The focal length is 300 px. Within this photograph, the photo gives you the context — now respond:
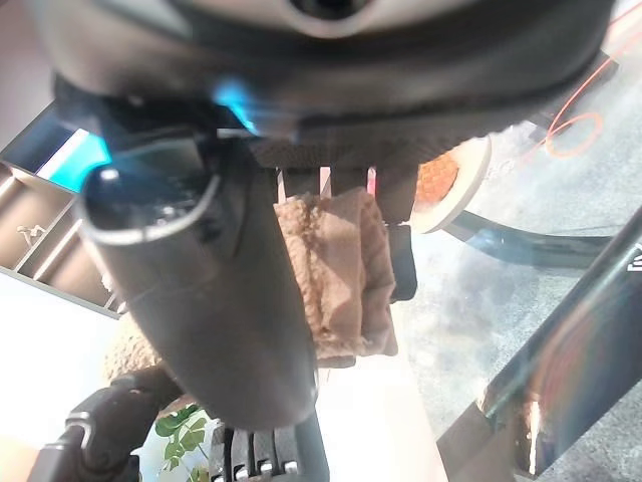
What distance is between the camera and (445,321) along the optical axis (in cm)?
86.8

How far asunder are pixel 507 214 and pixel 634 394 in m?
0.66

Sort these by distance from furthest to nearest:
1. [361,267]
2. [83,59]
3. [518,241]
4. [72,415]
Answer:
[518,241] > [72,415] > [361,267] > [83,59]

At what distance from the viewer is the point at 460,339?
0.79 metres

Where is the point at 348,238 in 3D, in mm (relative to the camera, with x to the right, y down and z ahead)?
(9, -5, 98)

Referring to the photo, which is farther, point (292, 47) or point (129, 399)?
point (129, 399)

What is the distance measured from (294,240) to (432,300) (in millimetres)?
941

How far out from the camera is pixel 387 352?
0.11 meters

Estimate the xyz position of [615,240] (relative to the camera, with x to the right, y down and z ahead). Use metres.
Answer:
(0.227, -0.010, 0.230)

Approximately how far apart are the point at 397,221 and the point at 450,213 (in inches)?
15.15

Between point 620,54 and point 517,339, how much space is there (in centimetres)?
71.4

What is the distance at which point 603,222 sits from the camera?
57.8 centimetres

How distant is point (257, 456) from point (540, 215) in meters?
0.83

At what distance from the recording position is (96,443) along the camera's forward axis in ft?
0.40

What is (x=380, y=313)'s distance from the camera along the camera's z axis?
0.10 m

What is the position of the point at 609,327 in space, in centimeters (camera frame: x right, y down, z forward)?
(21.8, 5.6, 22.5)

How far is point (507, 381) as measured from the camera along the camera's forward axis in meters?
0.29

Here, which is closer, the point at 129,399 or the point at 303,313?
the point at 303,313

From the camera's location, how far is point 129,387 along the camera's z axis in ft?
0.41

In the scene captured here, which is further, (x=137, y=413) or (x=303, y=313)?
(x=137, y=413)

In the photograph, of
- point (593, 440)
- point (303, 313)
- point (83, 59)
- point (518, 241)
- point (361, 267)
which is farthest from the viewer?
point (518, 241)

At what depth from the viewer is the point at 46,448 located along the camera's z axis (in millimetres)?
118

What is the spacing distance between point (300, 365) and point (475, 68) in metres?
0.07
